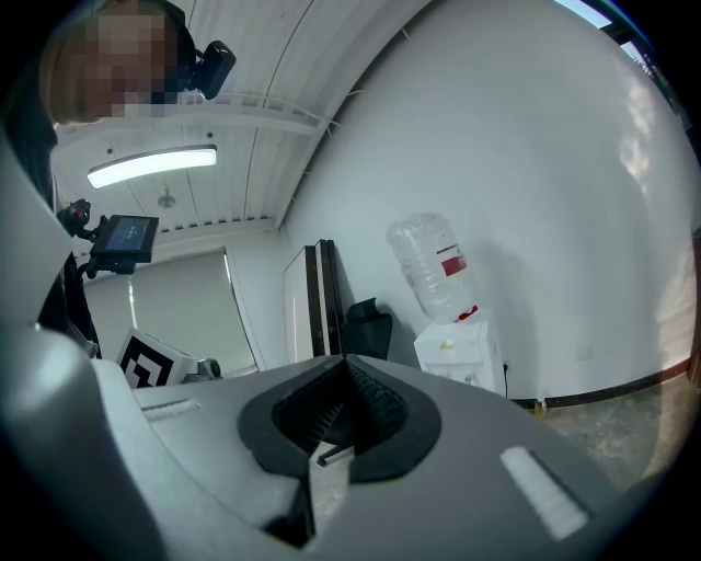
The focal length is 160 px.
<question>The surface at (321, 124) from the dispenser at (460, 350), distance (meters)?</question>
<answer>Roughly 1.91 meters in a straight line.</answer>
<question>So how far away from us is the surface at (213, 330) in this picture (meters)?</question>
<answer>1.87 meters, roughly.</answer>
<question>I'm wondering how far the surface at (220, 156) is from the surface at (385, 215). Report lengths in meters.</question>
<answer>About 1.75 meters.</answer>
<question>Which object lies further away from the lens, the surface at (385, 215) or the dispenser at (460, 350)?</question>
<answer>Farther: the surface at (385, 215)</answer>
